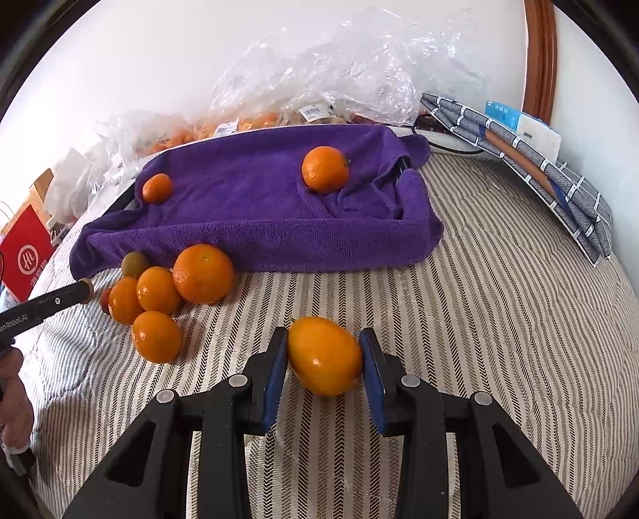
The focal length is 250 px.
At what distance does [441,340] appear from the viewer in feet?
0.405

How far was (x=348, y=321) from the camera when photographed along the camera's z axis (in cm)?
13.6

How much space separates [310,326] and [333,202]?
0.395ft

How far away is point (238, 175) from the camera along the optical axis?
25.8 centimetres

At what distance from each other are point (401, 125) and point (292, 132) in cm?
14.2

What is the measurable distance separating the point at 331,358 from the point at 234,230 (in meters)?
0.097

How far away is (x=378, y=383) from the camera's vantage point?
7.9 centimetres

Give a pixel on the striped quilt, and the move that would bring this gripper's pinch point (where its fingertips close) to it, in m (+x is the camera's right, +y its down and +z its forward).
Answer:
(499, 319), offset (0.111, -0.006, -0.003)

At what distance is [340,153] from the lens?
0.196 metres

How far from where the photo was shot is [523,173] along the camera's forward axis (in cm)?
19.6

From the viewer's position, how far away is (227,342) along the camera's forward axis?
0.430 feet

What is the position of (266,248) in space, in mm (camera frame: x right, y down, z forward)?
(-36, -14, 148)

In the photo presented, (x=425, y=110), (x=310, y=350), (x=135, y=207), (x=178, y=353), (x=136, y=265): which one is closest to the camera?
(x=310, y=350)

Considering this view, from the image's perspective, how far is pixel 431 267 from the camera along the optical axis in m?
0.158

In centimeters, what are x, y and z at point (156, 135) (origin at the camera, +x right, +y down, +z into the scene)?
(-31.9, -25.8, 33.3)

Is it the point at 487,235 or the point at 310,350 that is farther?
the point at 487,235

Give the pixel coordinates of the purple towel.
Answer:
[260, 216]

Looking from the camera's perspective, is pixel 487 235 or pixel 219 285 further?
pixel 487 235

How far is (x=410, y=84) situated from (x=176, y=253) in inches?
12.86
